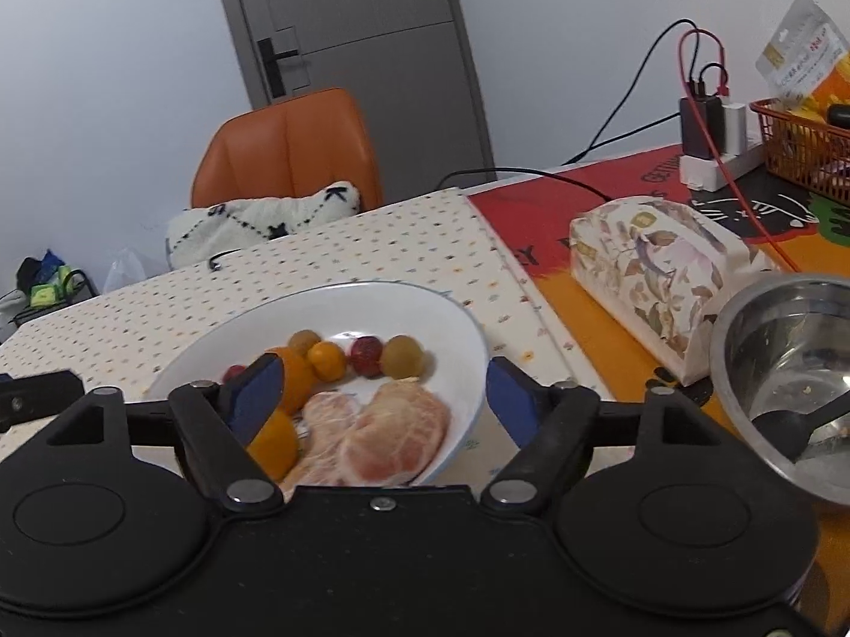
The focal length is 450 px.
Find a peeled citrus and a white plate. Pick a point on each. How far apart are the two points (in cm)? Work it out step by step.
Peeled citrus: at (298, 374), depth ~ 24.5 cm
White plate: at (385, 309), depth ~ 28.9 cm
Offset across the image ~ 5.9 cm
Depth offset = 28.9 - 24.5 = 4.4 cm
Straight-line distance = sqrt(offset across the image**2 + depth offset**2) = sqrt(5.9**2 + 4.4**2) = 7.4 cm
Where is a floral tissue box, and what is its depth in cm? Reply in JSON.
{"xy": [661, 266], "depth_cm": 20.2}
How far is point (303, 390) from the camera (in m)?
0.244
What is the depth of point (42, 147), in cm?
148.8
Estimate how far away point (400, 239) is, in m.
0.460
